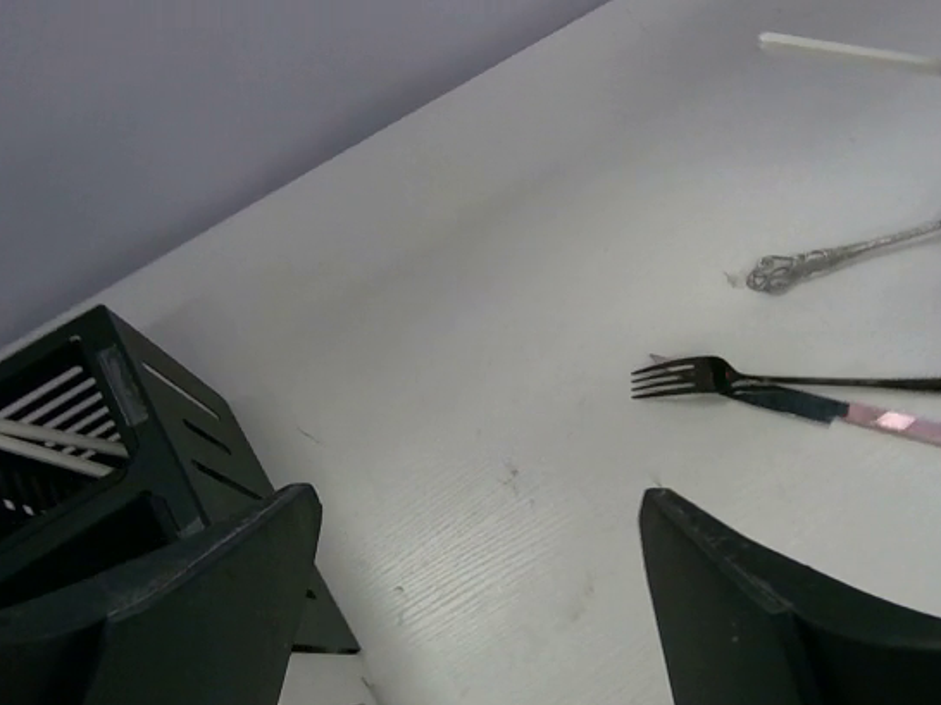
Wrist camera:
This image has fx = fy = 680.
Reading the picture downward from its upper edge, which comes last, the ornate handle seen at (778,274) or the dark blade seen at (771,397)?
The dark blade

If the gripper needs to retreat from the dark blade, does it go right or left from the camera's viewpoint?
Left

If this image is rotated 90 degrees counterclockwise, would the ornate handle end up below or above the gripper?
Above

